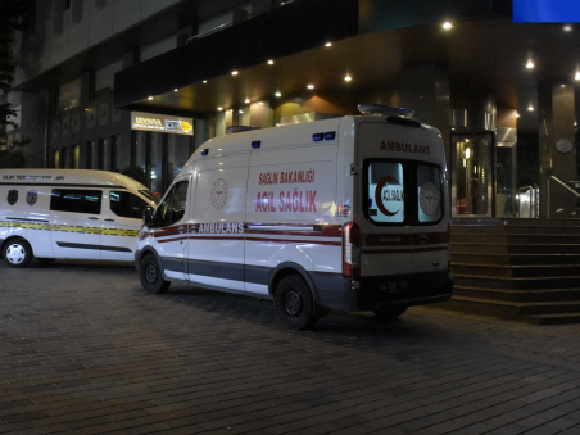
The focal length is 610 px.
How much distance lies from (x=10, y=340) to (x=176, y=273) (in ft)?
12.1

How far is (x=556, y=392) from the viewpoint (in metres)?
5.45

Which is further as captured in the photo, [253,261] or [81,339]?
[253,261]

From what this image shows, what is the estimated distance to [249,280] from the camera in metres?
8.68

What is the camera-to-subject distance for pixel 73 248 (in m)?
14.3

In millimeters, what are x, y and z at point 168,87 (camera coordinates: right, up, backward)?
(-3587, 3832, -17843)

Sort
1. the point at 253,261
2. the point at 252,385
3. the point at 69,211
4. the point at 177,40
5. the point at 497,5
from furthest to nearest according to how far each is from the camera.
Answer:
the point at 177,40, the point at 69,211, the point at 497,5, the point at 253,261, the point at 252,385

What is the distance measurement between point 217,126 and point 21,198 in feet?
30.0

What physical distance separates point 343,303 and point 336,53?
7.97 metres

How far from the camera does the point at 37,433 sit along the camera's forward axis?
405cm

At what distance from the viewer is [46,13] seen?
101 ft

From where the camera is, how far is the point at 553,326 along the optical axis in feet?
28.2

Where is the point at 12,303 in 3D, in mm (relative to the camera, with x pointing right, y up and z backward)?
(-4246, -1315, -9189)

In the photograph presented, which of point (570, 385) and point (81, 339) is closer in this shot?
point (570, 385)

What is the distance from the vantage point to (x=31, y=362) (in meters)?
5.85

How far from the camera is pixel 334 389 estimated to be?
5.32m

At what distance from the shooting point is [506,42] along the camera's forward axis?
42.6ft

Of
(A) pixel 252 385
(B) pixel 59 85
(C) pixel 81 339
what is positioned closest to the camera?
(A) pixel 252 385

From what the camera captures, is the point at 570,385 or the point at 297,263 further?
the point at 297,263

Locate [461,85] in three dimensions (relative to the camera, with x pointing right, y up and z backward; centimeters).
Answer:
(473, 366, -1711)

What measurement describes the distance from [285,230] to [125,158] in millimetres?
20341

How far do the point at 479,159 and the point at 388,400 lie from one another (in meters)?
13.7

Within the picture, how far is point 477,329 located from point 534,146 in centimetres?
2702
